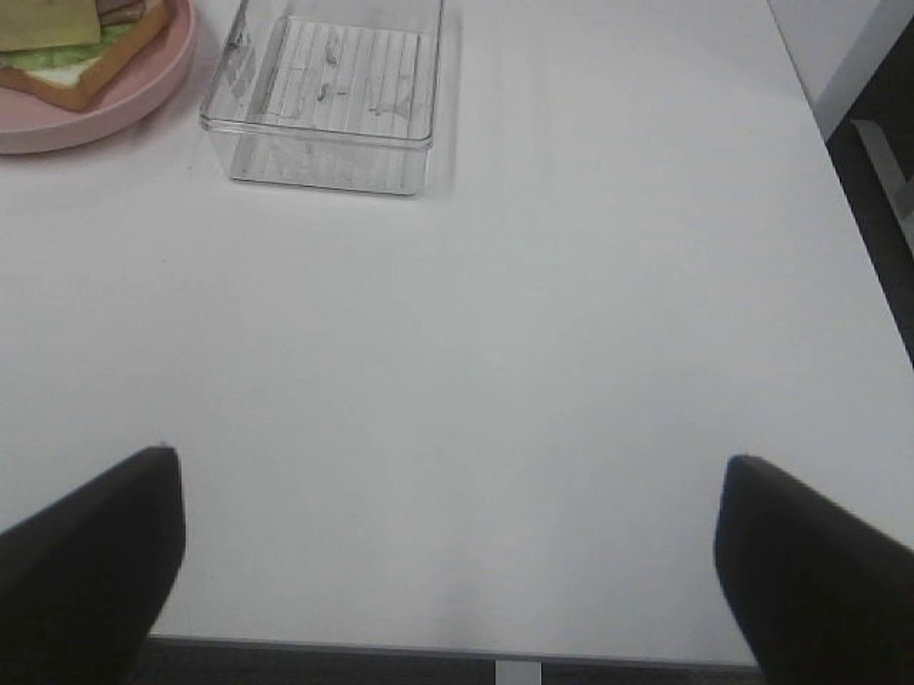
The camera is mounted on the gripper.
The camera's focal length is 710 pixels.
For the pink plate @ (x=33, y=124), what's the left/right correction for the gripper in cm? Format: JSON Use signs: + is right.
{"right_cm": -25.3}
Q: in the gripper's frame, how should the end effector translate to align with the bread @ (x=72, y=86) in cm? Format: JSON Count right and up as positive.
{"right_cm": -22.7, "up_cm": 4.7}
how far ahead of the gripper tips is the bread @ (x=72, y=86) along its axis
(Unit: cm) Format: JSON
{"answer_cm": 36.3}
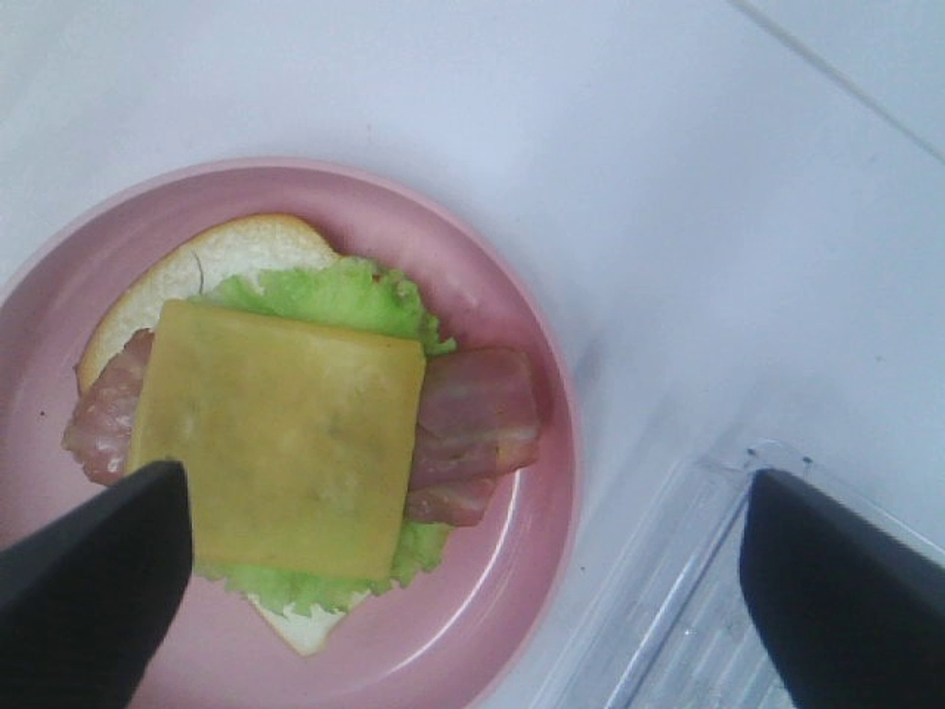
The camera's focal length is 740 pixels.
For the pink plate @ (x=431, y=643), what's the left/right correction for the gripper in cm? Format: JSON Positive means right.
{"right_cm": -1.3}
Q: in the gripper's frame, how should the end effector translate to align with the bread @ (x=251, y=244) in cm? Format: JSON Count right and up as positive.
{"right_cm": -7.1, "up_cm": 1.0}
how far ahead of the gripper tips is the bread @ (x=251, y=244) along its axis
(Unit: cm) Format: JSON
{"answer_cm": 14.0}
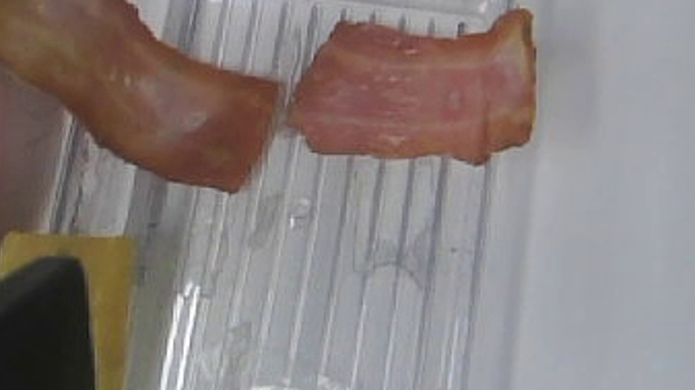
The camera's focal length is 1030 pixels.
For the bacon strip @ (x=186, y=118), what's the left/right correction for the gripper in cm? Format: JSON Use signs: + is right.
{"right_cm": -9.9}
how far ahead of the gripper tips is the bacon strip @ (x=186, y=118) along its axis
(Unit: cm) Format: JSON
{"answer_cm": 22.9}
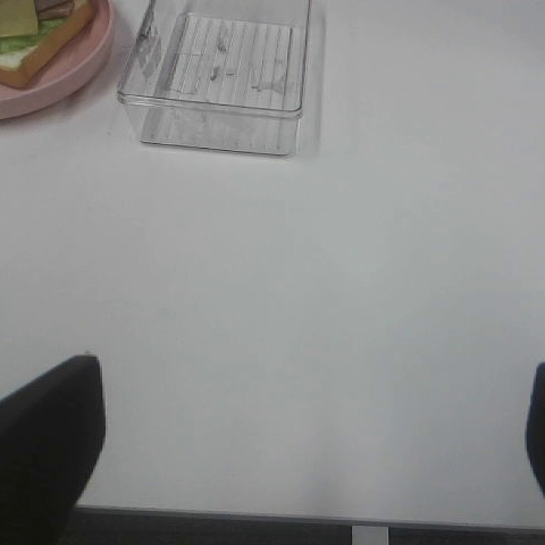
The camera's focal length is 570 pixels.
For the bread @ (x=11, y=68), what's the left/right correction for the gripper in cm? Format: JSON Positive means right.
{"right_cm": -22.9}
how far ahead of the gripper tips is the bread @ (x=11, y=68) along its axis
(Unit: cm) Format: JSON
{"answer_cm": 36.2}
